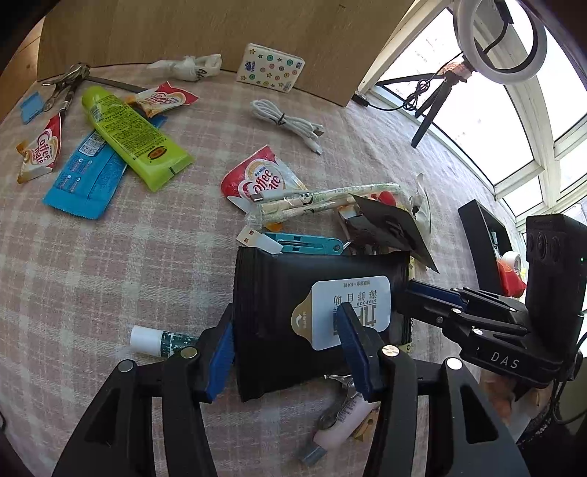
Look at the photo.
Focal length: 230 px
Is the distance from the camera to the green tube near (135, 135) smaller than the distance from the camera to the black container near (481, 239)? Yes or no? yes
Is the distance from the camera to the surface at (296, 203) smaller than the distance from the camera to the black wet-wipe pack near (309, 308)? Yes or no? no
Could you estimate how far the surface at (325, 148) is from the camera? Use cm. ~22.9 cm
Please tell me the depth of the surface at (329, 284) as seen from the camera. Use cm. ~12.3 cm
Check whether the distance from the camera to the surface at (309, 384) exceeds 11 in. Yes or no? no
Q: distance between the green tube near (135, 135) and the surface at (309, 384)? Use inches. ~9.0 in
